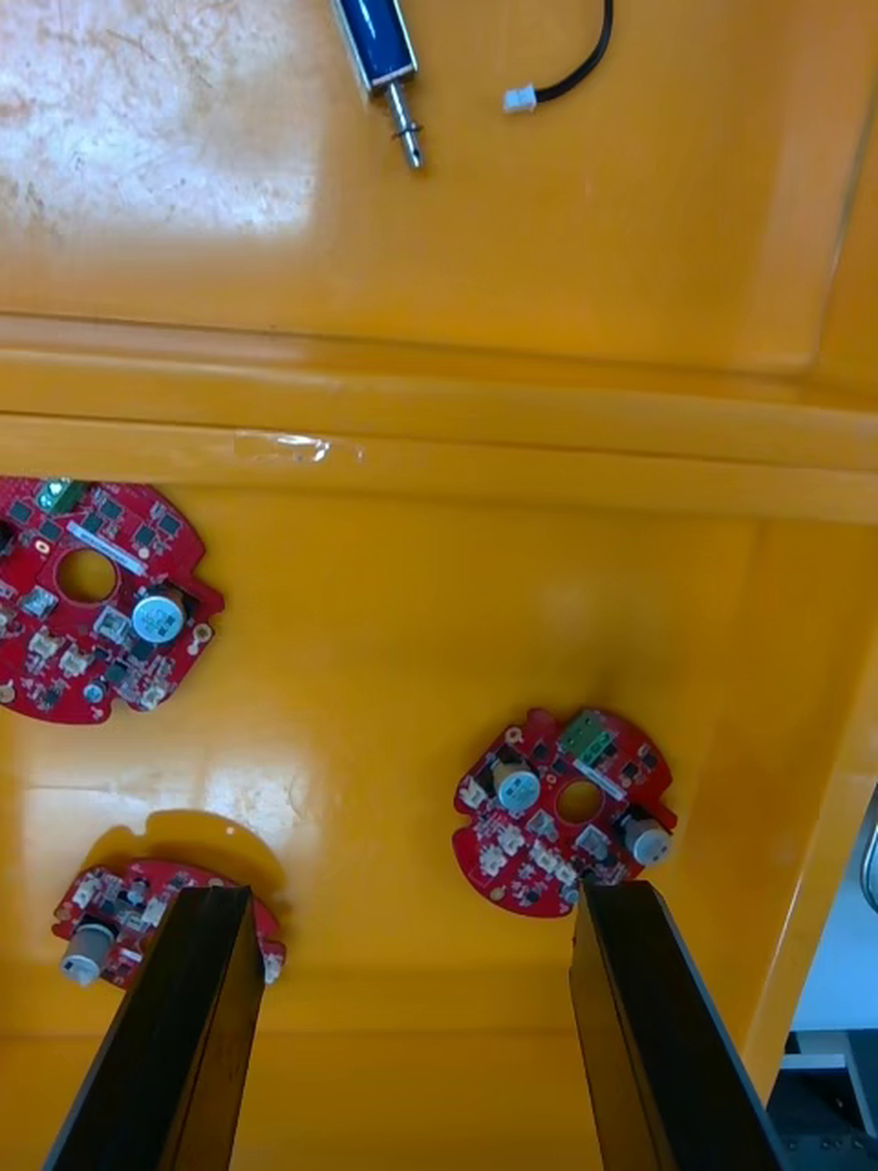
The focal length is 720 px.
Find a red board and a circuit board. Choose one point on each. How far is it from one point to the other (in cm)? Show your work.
Red board: pixel (136, 904), depth ~ 28.2 cm
Circuit board: pixel (516, 838), depth ~ 27.5 cm
Offset across the image ~ 15.2 cm
Depth offset = 28.2 - 27.5 = 0.7 cm
Straight-line distance = sqrt(offset across the image**2 + depth offset**2) = sqrt(15.2**2 + 0.7**2) = 15.2 cm
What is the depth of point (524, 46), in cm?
20.4
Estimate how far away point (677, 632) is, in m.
0.271
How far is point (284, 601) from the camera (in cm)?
25.6
